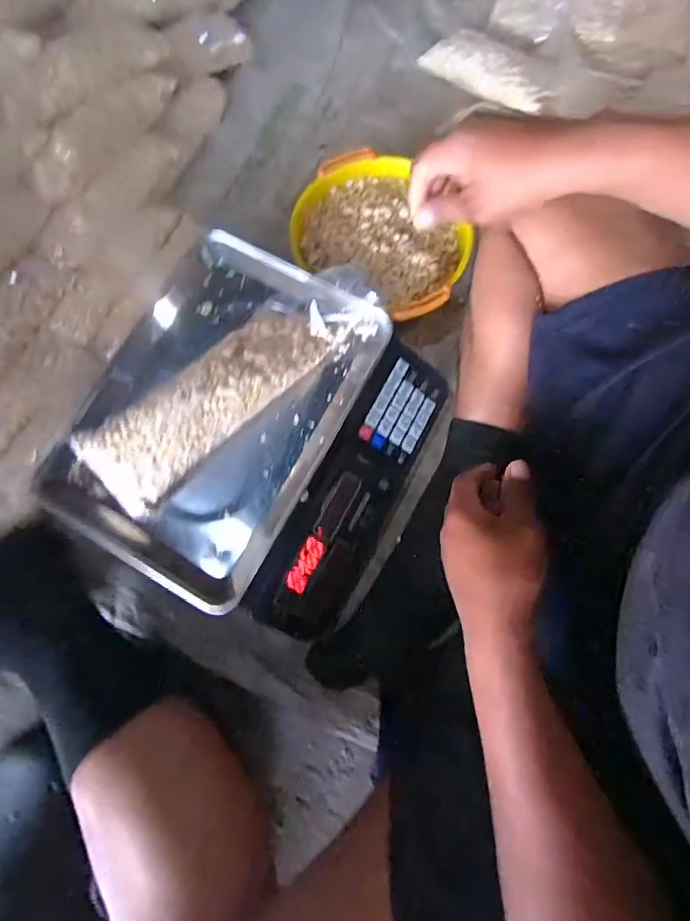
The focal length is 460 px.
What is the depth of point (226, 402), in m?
0.418
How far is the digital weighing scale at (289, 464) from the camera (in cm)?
49.4
